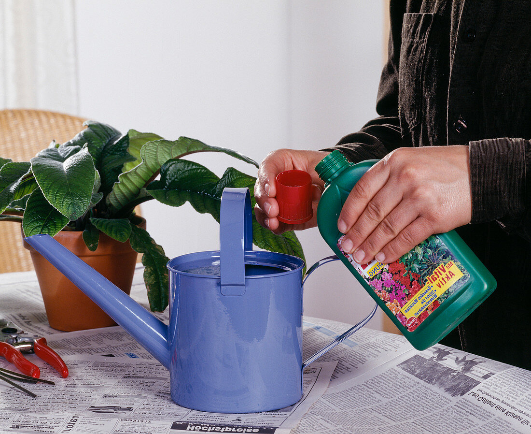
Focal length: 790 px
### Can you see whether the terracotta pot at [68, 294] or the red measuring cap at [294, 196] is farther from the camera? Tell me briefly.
The terracotta pot is deeper.

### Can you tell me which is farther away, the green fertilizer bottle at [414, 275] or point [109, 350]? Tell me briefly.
Point [109, 350] sits farther back.

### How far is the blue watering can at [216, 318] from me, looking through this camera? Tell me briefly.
Maybe 77.4 cm.

